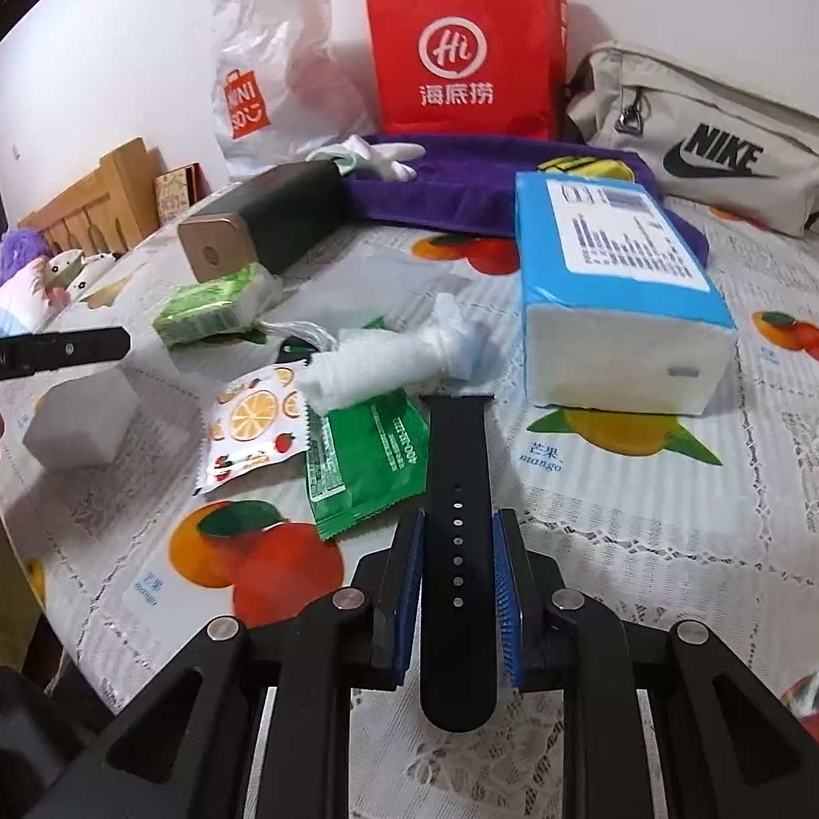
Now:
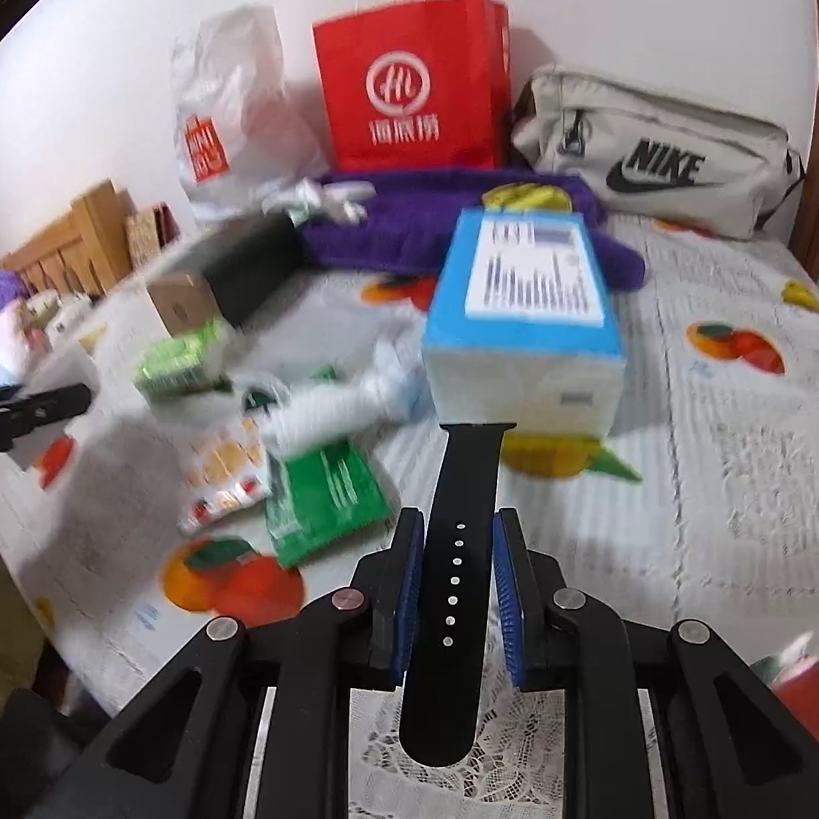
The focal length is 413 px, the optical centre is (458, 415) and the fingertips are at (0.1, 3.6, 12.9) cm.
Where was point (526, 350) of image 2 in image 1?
[639, 312]
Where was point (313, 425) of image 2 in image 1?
[365, 375]
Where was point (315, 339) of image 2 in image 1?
[363, 290]
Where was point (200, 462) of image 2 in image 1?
[226, 415]
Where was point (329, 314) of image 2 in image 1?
[377, 266]
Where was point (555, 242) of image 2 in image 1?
[632, 208]
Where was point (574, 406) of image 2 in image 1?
[679, 377]
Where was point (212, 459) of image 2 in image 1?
[240, 411]
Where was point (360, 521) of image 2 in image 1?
[417, 487]
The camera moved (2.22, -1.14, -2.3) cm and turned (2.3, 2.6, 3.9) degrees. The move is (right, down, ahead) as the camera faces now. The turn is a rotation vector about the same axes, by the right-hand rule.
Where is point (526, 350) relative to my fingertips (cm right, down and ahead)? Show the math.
In image 1: (639, 312)
Lens distortion: too large to triangulate
Estimated depth ≈ 16.7 cm
Right of the camera = (x - centre x) · depth / focal length = (526 - 458) · 16.7 / 413 = 2.7 cm
Down from the camera = (y - centre y) · depth / focal length = (350 - 415) · 16.7 / 413 = -2.6 cm
From the fingertips = (right, down, depth) - fingertips = (2.7, -2.6, 16.7) - (0.1, 3.6, 12.9) = (2.6, -6.2, 3.8) cm
Between the fingers? no
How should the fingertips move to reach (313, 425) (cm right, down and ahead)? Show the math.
In image 1: (365, 375)
Lens distortion: too large to triangulate
Estimated depth ≈ 18.3 cm
Right of the camera ≈ -6.7 cm
Down from the camera ≈ 0.5 cm
From the fingertips = (right, down, depth) - fingertips = (-6.7, 0.5, 18.3) - (0.1, 3.6, 12.9) = (-6.8, -3.1, 5.4) cm
Between the fingers? no
